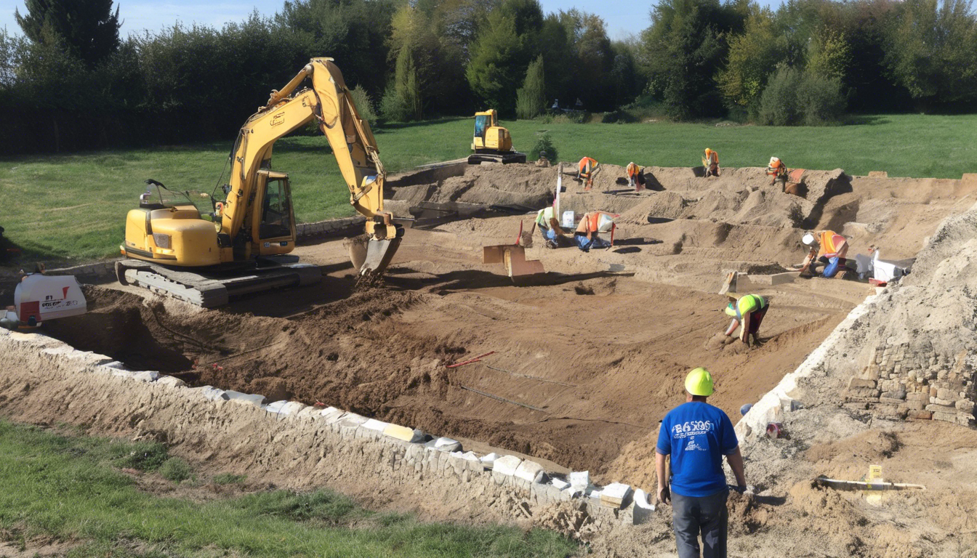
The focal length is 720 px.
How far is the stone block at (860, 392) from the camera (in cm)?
728.5
